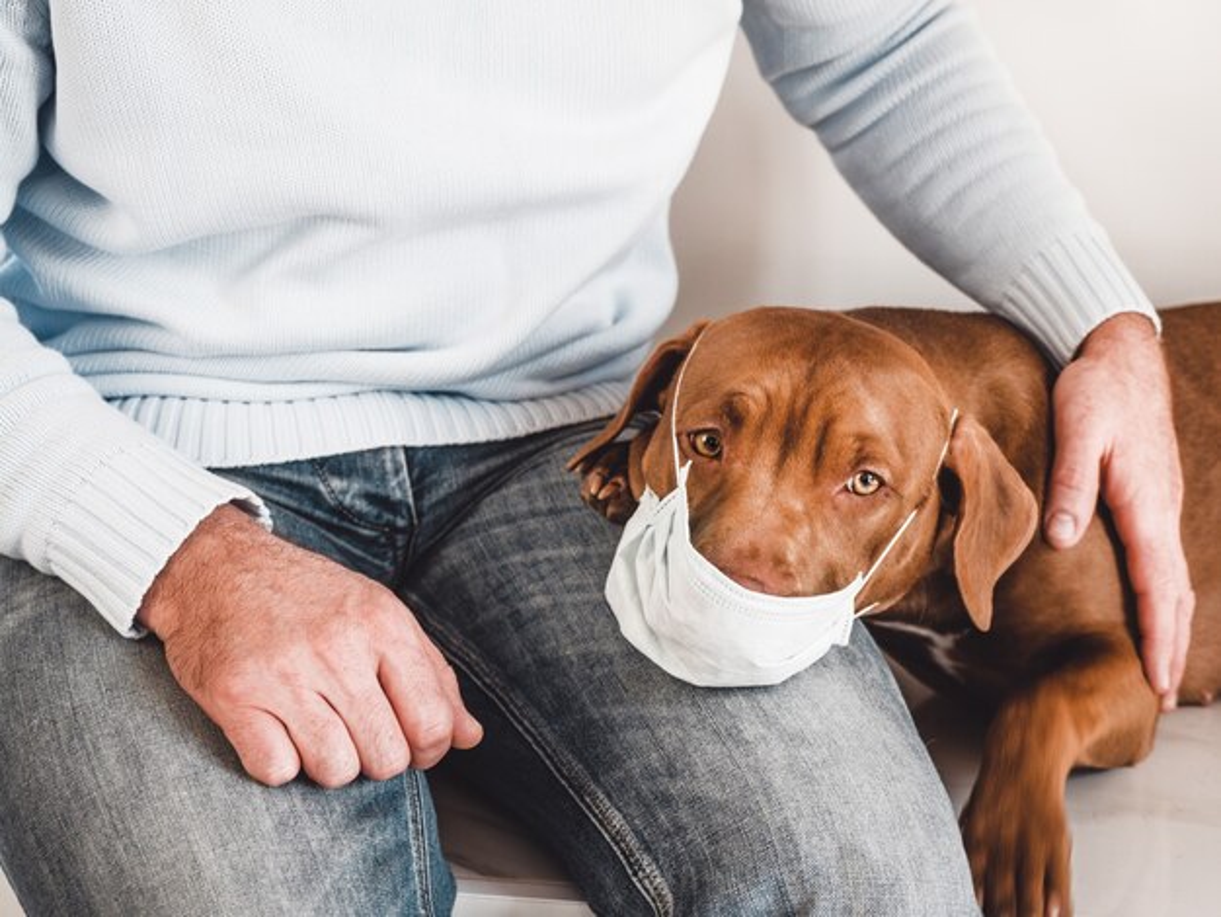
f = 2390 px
Question: Determine whether the white medical face mask is narrower than 0.4m.
Options: Yes | No
Answer: Yes

